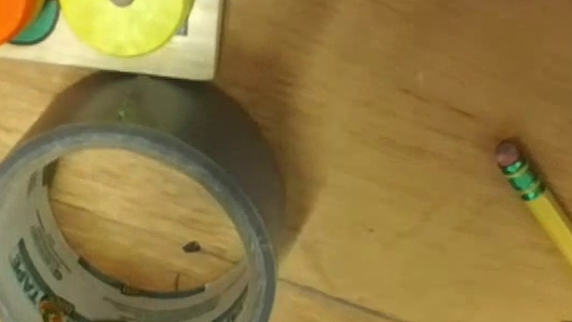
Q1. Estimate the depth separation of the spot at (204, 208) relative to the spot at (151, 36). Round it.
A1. Roughly 5 cm farther from the camera.

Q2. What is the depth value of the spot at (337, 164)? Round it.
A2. Roughly 26 cm.

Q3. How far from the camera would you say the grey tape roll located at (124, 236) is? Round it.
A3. About 27 cm.

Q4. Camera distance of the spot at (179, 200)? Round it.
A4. Estimated at 27 cm.

